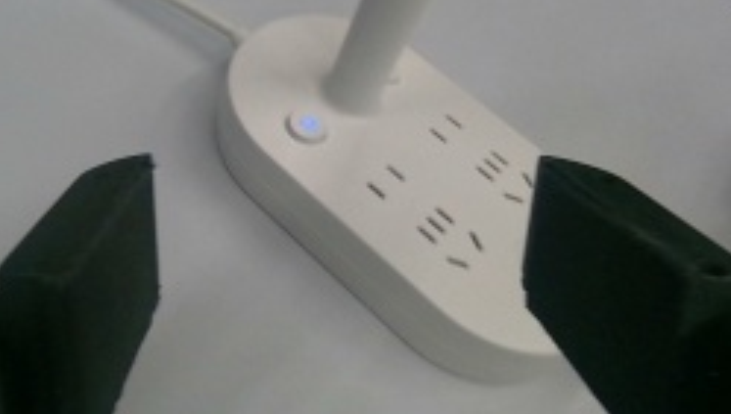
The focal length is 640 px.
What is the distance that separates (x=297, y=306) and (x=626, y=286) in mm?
165

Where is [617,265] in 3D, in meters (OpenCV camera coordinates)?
(0.031, 0.007, 0.085)

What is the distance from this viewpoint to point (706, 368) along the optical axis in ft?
0.25

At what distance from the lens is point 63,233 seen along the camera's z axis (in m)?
0.07

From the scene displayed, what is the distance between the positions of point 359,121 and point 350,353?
0.09 m

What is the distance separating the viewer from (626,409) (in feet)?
0.28

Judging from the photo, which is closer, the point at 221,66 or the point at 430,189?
the point at 430,189

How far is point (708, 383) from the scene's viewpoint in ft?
0.25

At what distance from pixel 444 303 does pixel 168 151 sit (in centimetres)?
12.4

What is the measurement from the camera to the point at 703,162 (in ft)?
1.20

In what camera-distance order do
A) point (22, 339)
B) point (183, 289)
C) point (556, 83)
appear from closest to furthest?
1. point (22, 339)
2. point (183, 289)
3. point (556, 83)

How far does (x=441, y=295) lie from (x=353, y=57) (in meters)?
0.09

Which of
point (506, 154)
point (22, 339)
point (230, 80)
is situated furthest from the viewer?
point (506, 154)

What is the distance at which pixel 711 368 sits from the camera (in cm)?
7.6

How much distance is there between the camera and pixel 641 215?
8.6 cm

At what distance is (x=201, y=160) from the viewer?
256 millimetres

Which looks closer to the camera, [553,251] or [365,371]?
[553,251]

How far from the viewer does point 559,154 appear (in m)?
0.33

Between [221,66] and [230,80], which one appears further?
[221,66]

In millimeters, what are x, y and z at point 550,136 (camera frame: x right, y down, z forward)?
(93, -36, 336)

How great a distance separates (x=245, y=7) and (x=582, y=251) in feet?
0.87

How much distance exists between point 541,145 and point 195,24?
0.18 m

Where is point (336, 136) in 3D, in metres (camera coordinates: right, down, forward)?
(-0.012, -0.027, 0.247)
